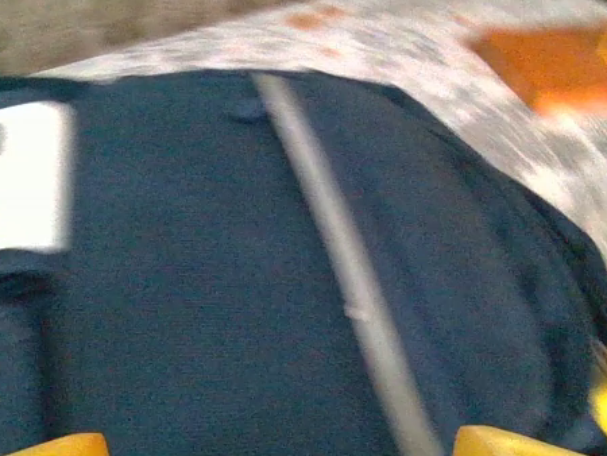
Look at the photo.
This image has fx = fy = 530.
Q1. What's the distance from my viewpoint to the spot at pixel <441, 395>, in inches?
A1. 6.4 in

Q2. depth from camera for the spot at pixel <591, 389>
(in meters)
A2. 0.177 m

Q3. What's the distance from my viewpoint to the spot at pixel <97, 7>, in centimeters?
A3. 49.9 cm

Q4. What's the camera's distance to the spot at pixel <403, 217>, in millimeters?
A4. 213 mm

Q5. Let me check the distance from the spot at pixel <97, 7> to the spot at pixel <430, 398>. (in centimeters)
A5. 48.7 cm

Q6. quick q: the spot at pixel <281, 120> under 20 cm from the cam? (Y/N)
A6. N

